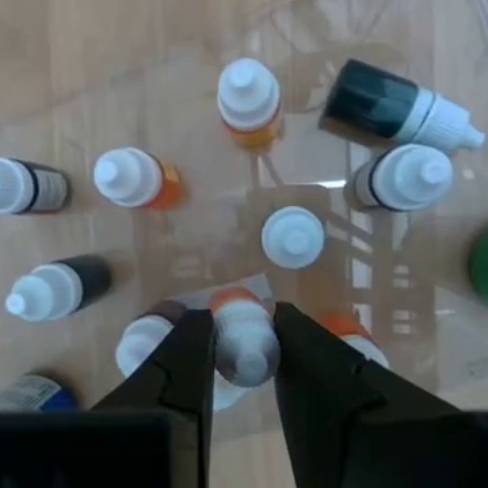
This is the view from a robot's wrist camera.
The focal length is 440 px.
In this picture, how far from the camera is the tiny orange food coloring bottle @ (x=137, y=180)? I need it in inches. 5
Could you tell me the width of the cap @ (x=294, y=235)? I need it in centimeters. 2
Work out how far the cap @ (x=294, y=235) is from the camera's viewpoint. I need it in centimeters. 12
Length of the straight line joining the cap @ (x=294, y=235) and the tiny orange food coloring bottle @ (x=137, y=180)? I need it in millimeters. 46
